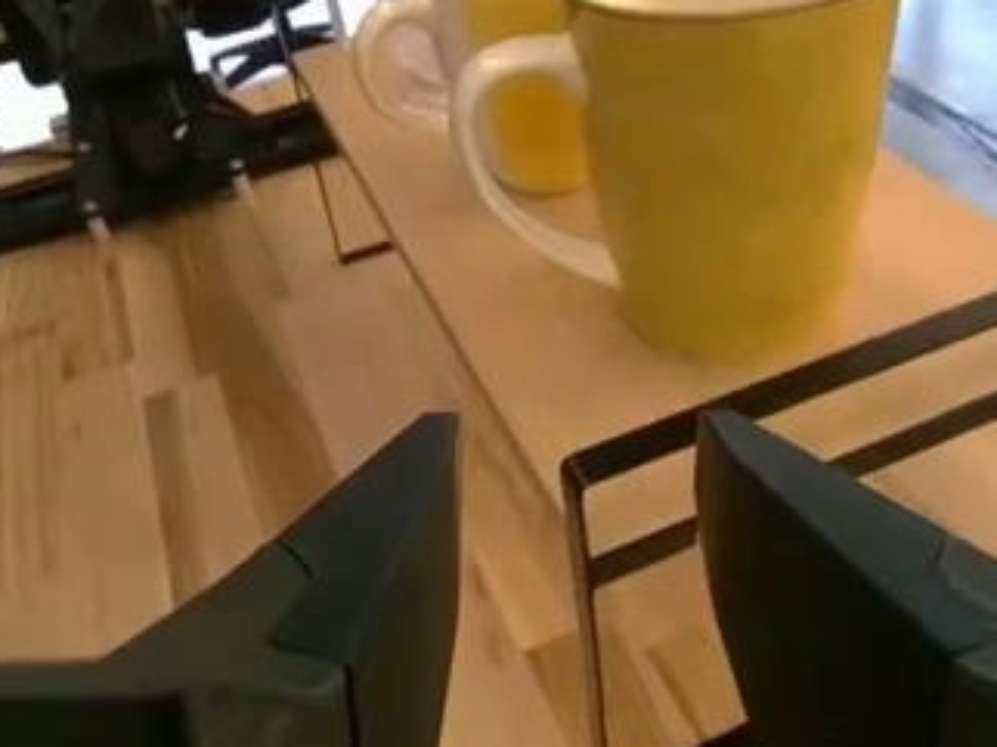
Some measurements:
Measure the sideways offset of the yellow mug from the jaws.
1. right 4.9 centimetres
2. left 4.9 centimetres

1

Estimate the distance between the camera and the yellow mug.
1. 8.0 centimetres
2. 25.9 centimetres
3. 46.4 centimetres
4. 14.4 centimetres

2

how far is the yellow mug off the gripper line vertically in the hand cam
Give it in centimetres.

Up 0.5 centimetres.

